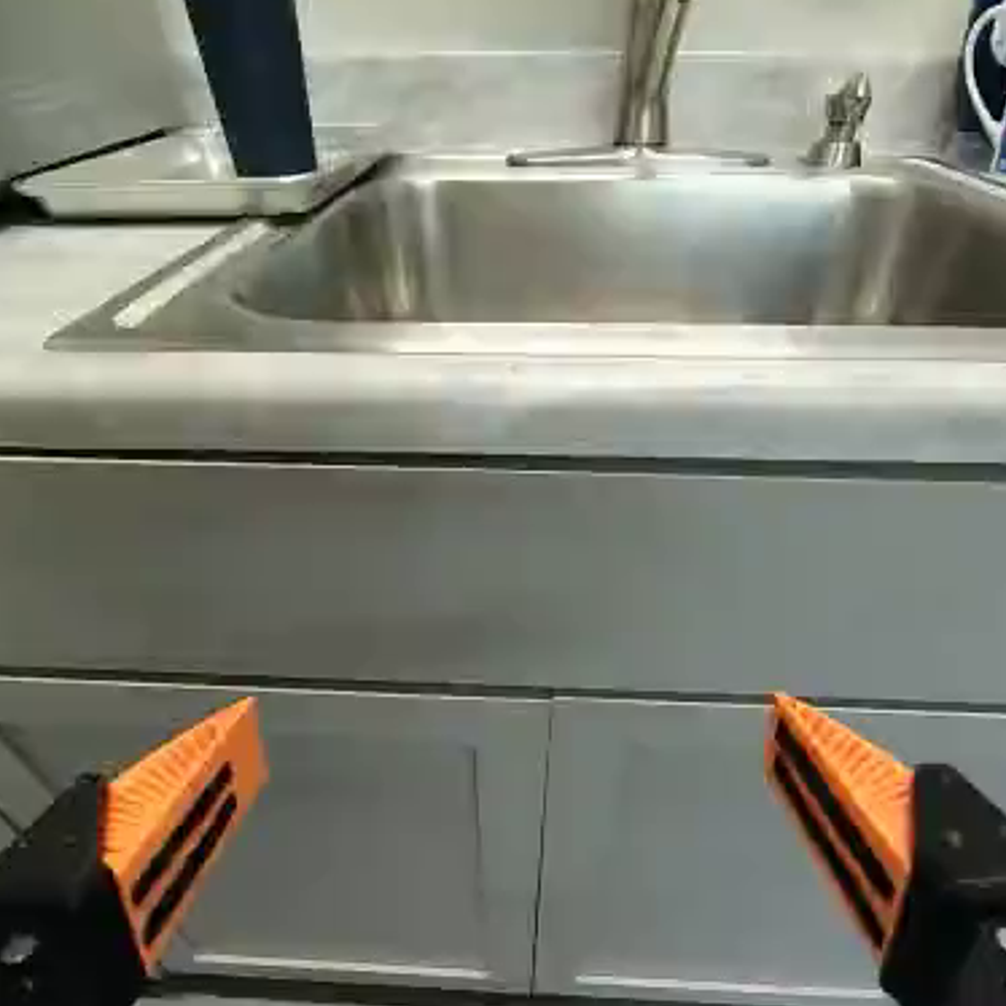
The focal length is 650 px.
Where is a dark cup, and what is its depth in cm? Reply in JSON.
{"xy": [246, 60], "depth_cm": 47.7}
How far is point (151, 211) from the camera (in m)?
0.470
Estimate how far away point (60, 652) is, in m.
0.389
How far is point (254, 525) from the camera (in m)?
0.314
